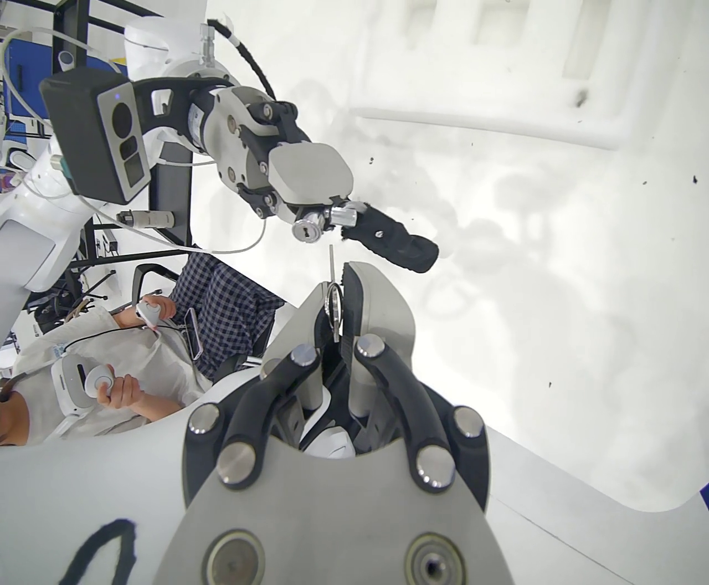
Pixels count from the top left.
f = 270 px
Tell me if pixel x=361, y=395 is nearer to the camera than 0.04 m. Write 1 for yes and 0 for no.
0
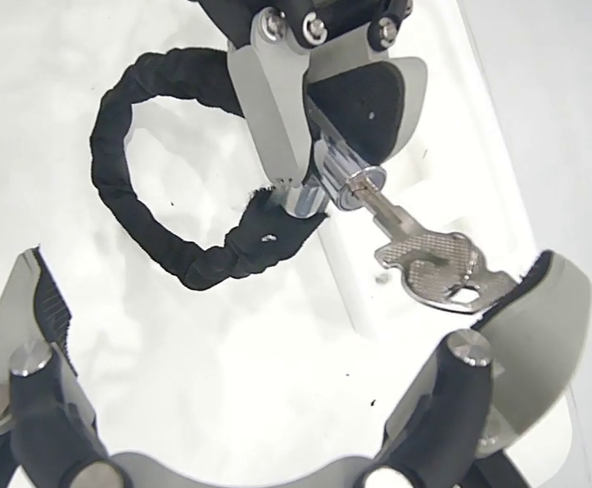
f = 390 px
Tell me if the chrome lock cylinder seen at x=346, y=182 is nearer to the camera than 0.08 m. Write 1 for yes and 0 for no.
0
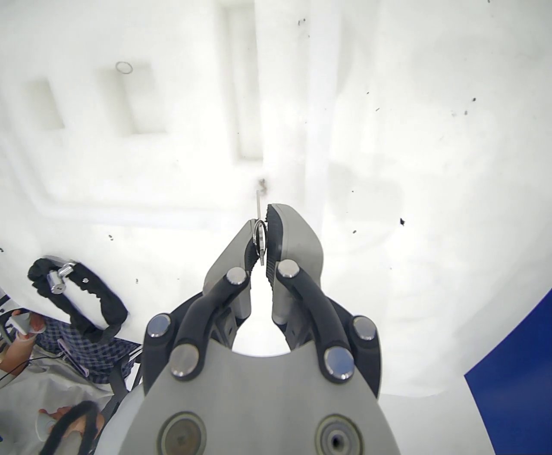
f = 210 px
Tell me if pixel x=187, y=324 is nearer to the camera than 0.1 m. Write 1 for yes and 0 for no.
1
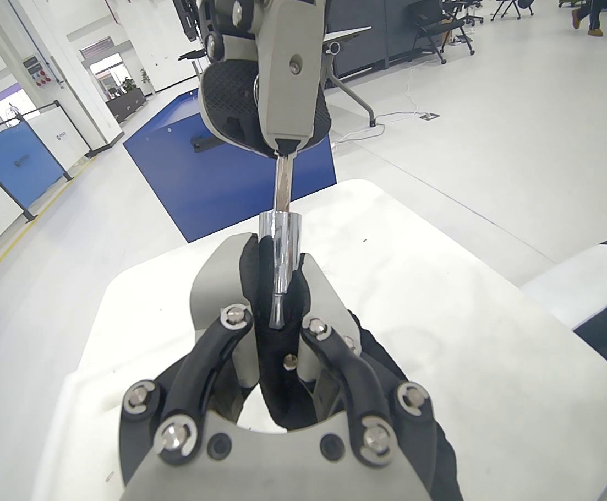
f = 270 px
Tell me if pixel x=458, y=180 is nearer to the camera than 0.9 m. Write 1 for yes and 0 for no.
0
